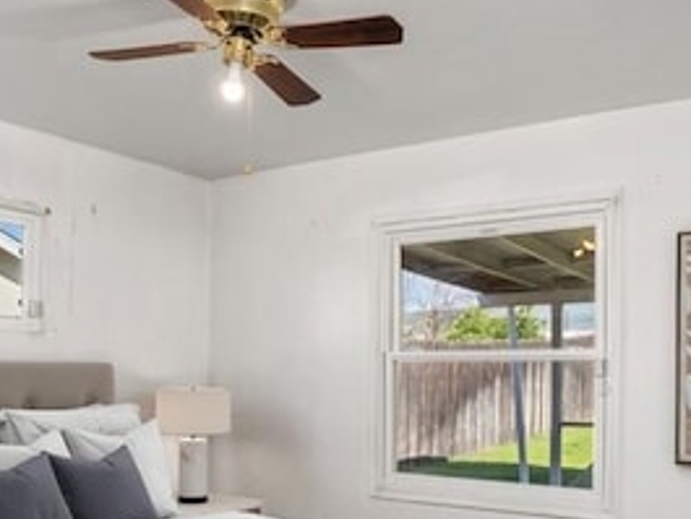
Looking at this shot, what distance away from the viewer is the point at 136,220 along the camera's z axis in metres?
4.83

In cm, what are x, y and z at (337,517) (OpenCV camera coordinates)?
(-4, 135, 455)

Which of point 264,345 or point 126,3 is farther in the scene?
point 264,345

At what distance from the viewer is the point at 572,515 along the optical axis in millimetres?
3836

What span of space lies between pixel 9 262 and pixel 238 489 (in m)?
1.72

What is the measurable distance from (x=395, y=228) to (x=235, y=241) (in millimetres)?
1062

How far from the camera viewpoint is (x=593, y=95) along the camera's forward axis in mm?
3739

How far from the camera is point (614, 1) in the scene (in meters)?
2.88

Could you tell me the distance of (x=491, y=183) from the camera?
4.26 metres

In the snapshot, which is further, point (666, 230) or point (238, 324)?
point (238, 324)

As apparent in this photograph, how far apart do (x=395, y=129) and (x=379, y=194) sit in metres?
0.47

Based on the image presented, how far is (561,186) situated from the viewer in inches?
159

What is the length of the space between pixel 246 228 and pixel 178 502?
1587mm

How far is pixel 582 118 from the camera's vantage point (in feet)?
13.2

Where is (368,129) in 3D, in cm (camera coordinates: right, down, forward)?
(12, -59, 426)

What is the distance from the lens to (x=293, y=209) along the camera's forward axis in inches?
195

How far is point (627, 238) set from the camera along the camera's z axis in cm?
383

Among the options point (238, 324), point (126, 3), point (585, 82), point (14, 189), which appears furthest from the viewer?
point (238, 324)

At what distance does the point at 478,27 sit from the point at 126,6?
114 cm

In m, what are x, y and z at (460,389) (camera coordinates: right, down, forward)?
(0.57, 0.64, 4.34)

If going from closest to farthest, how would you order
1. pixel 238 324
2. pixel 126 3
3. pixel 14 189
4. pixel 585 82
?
pixel 126 3, pixel 585 82, pixel 14 189, pixel 238 324

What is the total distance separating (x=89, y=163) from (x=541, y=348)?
94.7 inches

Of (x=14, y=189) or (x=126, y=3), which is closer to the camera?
(x=126, y=3)
